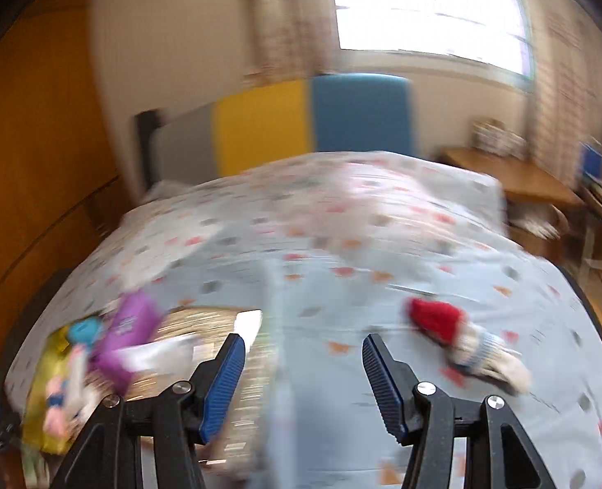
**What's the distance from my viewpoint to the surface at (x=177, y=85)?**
roughly 102.4 cm

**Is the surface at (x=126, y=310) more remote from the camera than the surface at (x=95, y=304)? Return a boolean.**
false

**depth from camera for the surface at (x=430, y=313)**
roughly 28.8 cm

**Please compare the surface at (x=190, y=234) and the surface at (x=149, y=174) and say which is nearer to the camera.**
the surface at (x=190, y=234)

